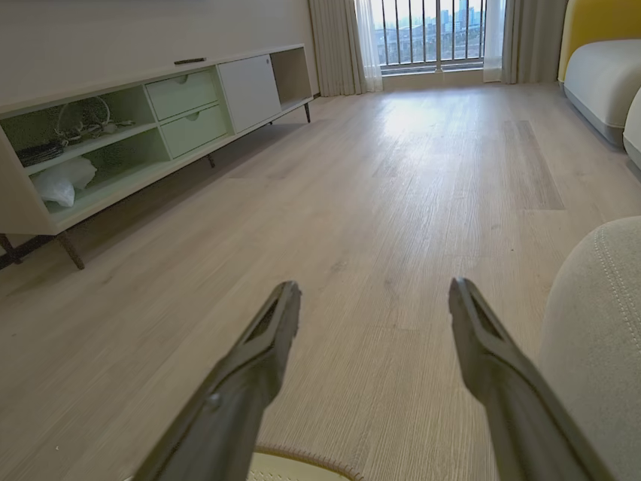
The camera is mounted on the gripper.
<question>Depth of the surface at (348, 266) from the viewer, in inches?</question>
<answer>40.6in</answer>
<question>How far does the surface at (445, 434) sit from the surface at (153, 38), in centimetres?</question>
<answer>208.1cm</answer>
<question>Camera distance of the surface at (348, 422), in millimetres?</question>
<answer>629mm</answer>
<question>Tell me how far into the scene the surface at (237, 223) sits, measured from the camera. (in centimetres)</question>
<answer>141.1cm</answer>
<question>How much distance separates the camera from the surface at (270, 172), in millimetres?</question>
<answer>1858mm</answer>
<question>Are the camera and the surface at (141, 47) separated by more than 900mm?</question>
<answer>yep</answer>
